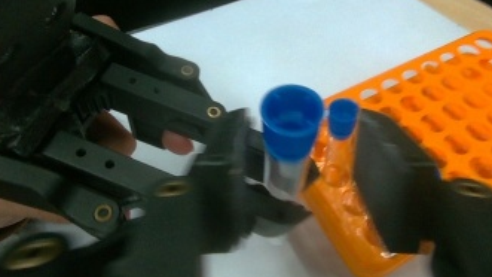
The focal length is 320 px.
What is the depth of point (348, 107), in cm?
16.7
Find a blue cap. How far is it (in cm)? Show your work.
Pixel: (344, 107)
Opposite edges: (335, 138), (347, 100)
Span in the image = √((347 − 335)² + (138 − 100)²) = 40 px
Actual span ≈ 2.2 cm
Distance = focal length × actual span / span in the image = 320 × 2.2 / 40 = 17.6 cm
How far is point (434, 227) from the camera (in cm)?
6.8
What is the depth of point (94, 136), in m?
0.152
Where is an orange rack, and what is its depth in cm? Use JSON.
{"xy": [486, 104], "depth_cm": 25.1}
